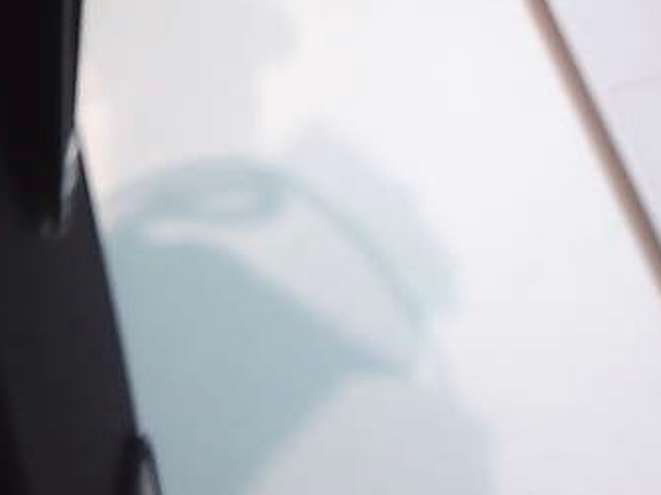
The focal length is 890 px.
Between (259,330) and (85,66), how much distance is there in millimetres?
129

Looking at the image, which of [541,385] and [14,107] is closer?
[14,107]

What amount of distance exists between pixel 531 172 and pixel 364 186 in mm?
70

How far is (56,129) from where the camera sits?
0.106 m

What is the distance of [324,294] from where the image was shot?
348 millimetres

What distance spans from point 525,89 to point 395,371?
0.440 ft

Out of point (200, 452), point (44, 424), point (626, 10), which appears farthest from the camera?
point (626, 10)

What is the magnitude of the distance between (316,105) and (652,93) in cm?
14.2

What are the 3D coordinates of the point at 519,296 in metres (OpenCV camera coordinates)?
(0.073, 0.019, 0.361)

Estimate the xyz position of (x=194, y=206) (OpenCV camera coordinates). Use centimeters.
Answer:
(-5.3, -1.6, 34.8)

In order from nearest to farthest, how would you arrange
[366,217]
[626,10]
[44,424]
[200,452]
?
[44,424] < [200,452] < [366,217] < [626,10]

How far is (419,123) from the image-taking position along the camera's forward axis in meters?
0.374

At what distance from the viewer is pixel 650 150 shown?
15.04 inches

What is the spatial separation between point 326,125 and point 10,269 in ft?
0.905

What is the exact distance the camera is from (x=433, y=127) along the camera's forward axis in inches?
14.73

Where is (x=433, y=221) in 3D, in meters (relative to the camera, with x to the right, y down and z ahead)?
(0.041, -0.010, 0.363)

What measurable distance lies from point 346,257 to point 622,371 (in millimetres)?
112

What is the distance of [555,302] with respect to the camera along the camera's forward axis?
363 millimetres

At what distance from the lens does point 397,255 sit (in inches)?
14.04

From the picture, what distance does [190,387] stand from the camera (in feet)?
1.083

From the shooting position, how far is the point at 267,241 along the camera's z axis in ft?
1.145

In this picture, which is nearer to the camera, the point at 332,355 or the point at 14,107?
the point at 14,107

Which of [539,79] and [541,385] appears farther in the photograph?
[539,79]
